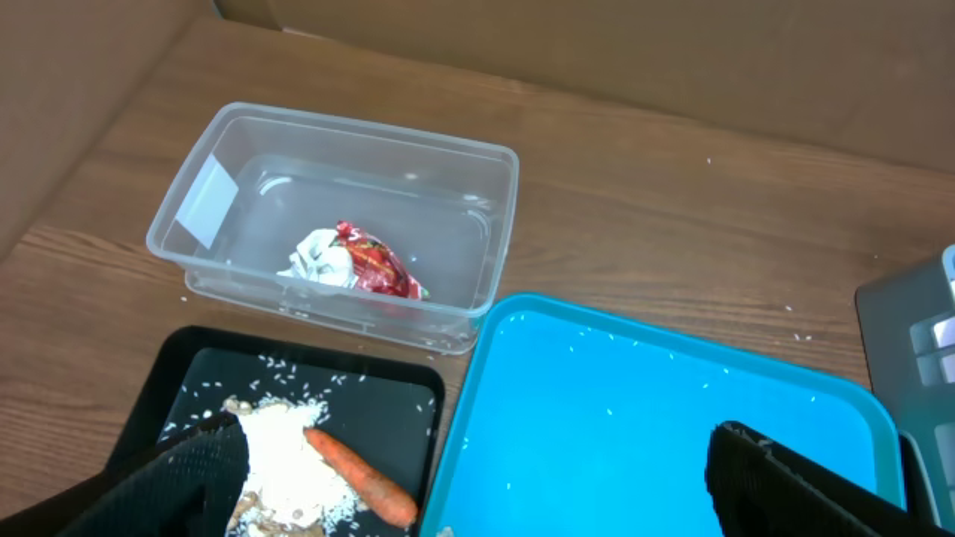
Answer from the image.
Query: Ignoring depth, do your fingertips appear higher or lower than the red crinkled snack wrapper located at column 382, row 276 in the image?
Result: lower
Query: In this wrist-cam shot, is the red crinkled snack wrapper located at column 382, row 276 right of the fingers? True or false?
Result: false
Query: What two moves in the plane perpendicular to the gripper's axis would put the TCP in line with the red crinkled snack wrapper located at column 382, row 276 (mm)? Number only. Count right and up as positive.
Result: [-99, -156]
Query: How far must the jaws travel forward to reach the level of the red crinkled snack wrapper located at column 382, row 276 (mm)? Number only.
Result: 379
